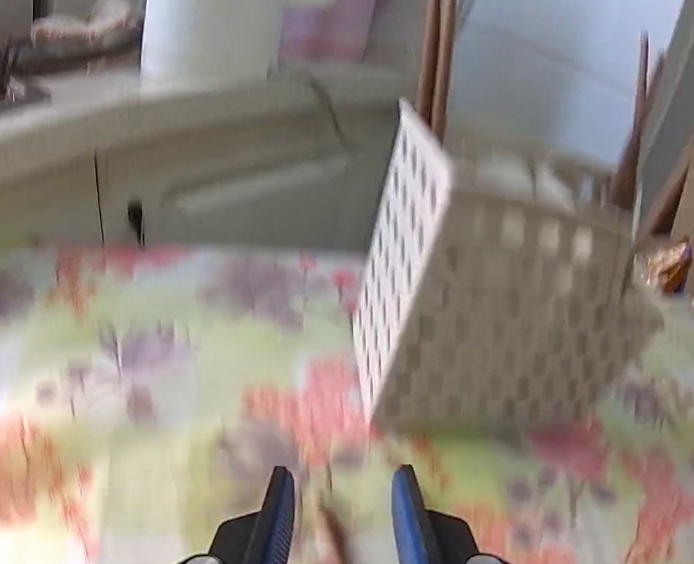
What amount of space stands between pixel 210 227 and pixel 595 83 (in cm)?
48.9

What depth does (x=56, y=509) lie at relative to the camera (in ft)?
0.535

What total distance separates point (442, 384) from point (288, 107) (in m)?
0.364

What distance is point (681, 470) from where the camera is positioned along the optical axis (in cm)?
25.4

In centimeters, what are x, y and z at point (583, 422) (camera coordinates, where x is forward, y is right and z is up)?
(27.3, 16.1, -8.8)

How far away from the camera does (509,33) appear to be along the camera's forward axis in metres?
0.519

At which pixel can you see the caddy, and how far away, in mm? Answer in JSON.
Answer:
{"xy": [496, 317], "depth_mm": 190}

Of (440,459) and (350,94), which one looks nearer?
(440,459)

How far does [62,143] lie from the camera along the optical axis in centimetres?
30.6

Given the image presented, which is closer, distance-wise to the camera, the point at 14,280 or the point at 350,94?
the point at 14,280

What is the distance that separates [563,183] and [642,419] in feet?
0.636

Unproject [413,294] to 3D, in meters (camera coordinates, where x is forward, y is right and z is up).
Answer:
(0.180, 0.026, -0.005)

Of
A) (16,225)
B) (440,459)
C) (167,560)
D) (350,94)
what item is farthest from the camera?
(350,94)

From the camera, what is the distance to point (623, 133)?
46.8 centimetres

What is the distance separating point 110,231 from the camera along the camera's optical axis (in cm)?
42.0

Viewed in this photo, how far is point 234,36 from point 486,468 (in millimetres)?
424

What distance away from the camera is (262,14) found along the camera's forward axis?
15.97 inches

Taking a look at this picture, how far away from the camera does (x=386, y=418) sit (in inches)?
9.00
